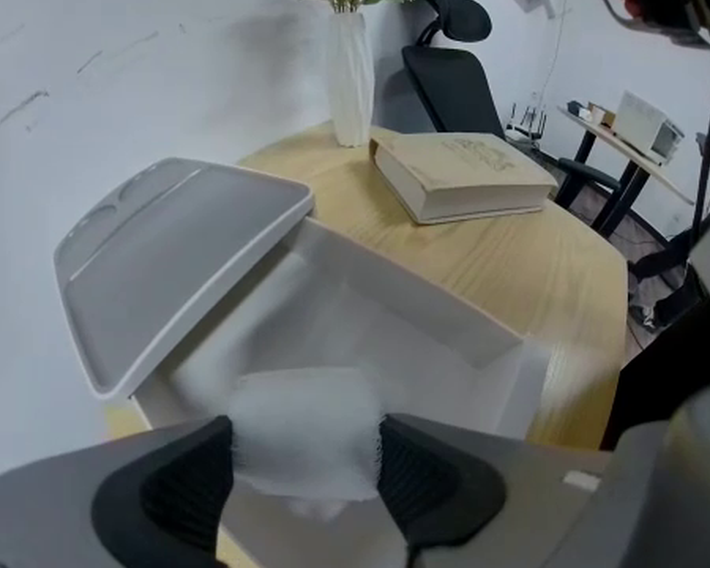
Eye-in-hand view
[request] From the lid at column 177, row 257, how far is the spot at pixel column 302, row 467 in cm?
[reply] approximately 14.9 cm
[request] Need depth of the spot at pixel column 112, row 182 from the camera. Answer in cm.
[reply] approximately 23.3 cm
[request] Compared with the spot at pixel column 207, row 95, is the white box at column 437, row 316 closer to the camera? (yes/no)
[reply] yes
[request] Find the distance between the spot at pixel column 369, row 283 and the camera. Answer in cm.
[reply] approximately 19.2 cm
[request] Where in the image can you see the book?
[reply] column 461, row 174
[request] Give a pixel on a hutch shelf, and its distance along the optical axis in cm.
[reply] hutch shelf not found
